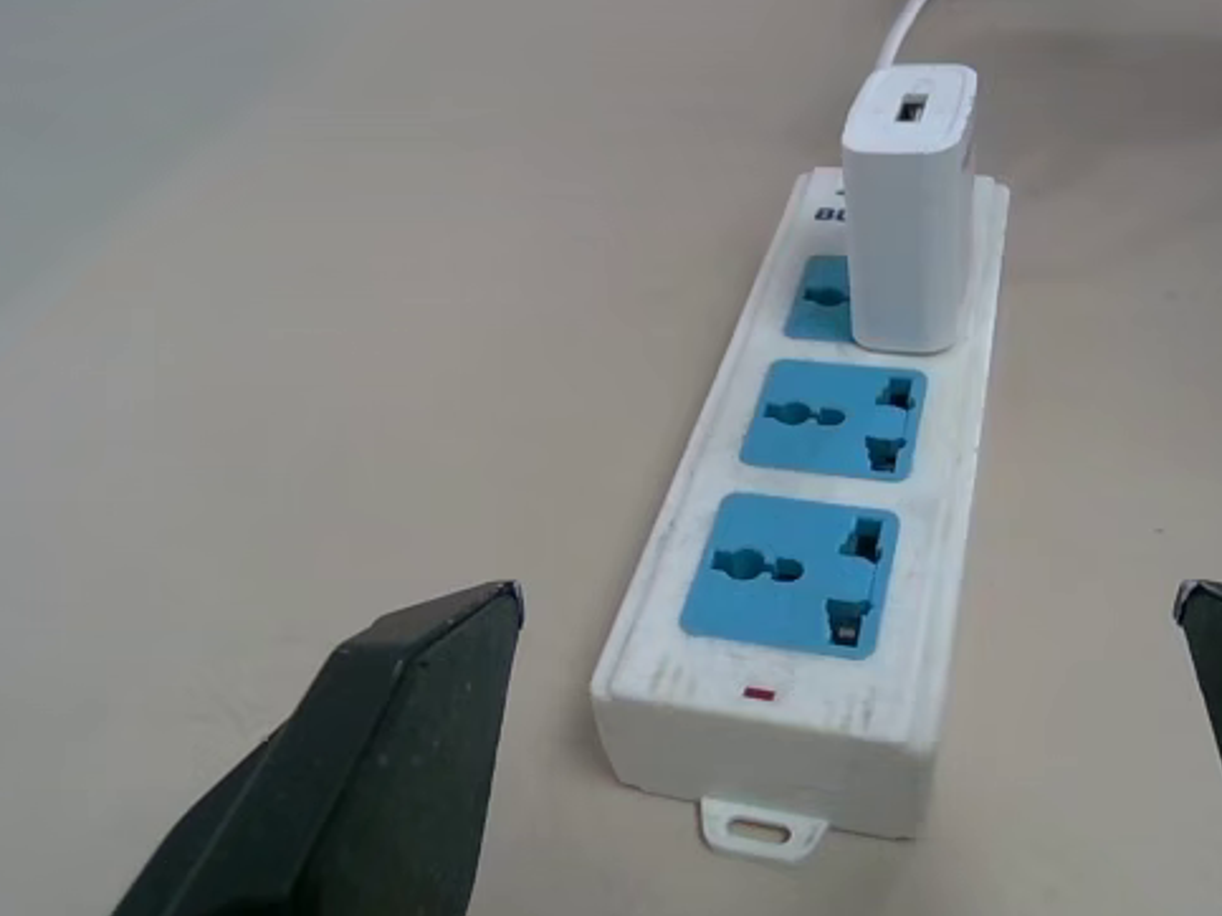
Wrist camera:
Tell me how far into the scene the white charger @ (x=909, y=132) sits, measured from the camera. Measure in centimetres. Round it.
18 centimetres.
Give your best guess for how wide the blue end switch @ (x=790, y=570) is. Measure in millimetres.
32 millimetres.
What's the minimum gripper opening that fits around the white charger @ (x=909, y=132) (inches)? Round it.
1 inch.
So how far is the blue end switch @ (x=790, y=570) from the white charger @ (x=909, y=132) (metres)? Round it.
0.08 metres.
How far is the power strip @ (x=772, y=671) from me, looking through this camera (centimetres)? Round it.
16 centimetres.
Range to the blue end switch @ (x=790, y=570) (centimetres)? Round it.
17 centimetres.
